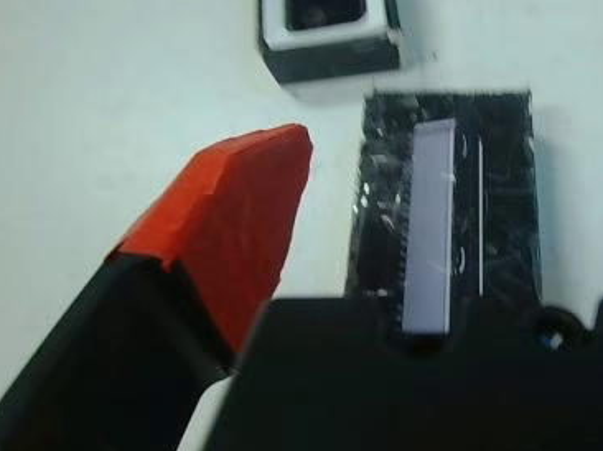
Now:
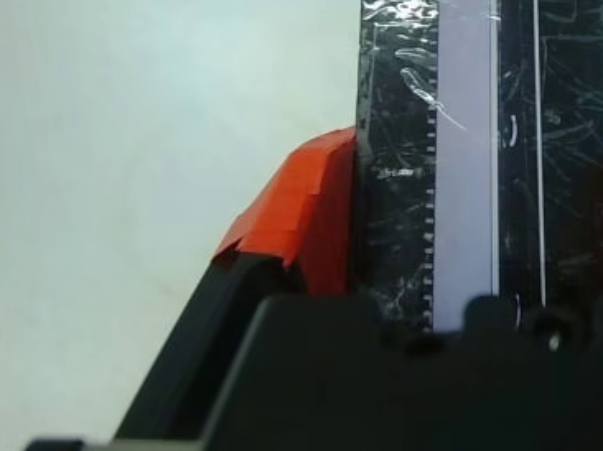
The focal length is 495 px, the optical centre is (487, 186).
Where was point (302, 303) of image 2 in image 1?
on the gripper
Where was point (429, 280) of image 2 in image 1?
hidden
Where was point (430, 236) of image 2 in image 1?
hidden
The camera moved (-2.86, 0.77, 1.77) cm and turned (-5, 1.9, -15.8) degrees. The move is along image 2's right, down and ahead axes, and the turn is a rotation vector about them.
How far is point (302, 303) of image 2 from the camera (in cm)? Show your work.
In image 1: it moves with the camera, so can't triangulate
Depth ≈ 5.9 cm
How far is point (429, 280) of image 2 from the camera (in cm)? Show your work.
In image 1: hidden, so can't triangulate
Depth ≈ 10.4 cm
